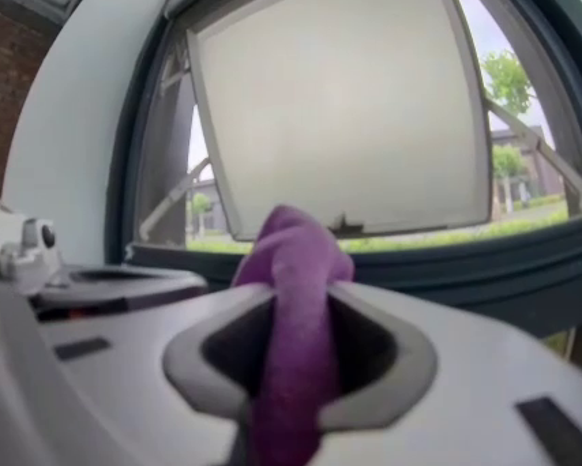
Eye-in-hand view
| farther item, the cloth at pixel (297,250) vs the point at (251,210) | The point at (251,210) |
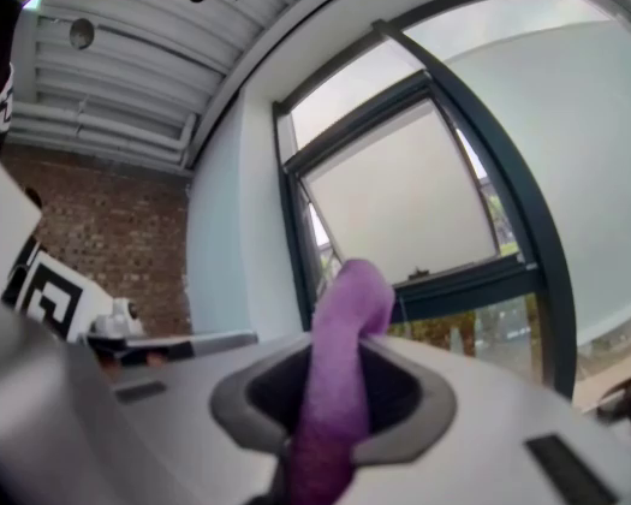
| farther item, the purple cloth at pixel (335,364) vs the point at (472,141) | The point at (472,141) |
